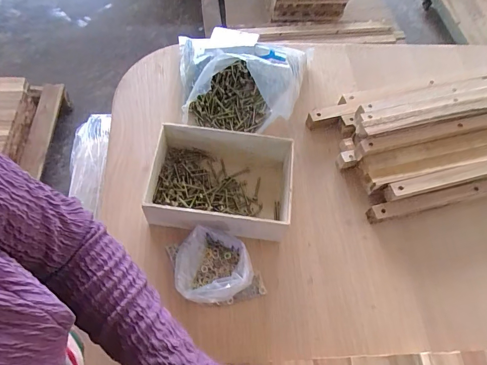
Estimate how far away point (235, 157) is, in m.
0.474
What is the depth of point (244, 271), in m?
0.440
